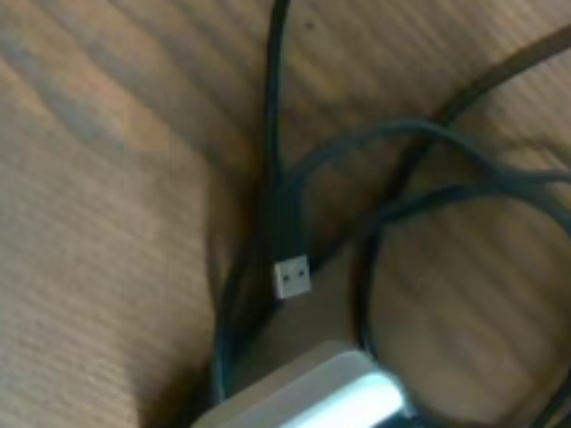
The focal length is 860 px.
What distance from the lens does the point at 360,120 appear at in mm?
299

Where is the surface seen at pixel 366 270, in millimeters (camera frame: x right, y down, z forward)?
(29, 20, 314)

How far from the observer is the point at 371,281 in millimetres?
315

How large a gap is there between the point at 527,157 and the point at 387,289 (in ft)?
0.267

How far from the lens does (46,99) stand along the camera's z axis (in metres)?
0.242

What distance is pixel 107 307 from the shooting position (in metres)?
0.267

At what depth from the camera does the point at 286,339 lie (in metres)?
0.304

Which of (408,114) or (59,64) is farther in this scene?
(408,114)

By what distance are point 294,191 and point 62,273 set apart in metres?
0.079

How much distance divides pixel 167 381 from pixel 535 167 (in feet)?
0.556

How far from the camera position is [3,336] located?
25.3 centimetres

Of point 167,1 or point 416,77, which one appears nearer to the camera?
point 167,1

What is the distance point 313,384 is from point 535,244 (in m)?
0.205

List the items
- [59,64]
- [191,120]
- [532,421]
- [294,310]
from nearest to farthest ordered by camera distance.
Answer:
1. [59,64]
2. [191,120]
3. [294,310]
4. [532,421]

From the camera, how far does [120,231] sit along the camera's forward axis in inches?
10.36

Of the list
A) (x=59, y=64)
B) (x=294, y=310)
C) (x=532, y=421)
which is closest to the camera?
(x=59, y=64)

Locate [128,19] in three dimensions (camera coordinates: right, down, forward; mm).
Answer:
(-46, -57, 248)

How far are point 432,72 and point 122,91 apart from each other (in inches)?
4.64

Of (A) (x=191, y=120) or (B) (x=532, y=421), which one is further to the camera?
(B) (x=532, y=421)

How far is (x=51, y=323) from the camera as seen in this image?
259mm

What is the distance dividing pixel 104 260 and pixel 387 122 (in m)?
0.109

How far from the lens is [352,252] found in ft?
1.018

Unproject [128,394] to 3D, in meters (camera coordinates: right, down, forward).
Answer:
(-0.049, 0.056, 0.278)
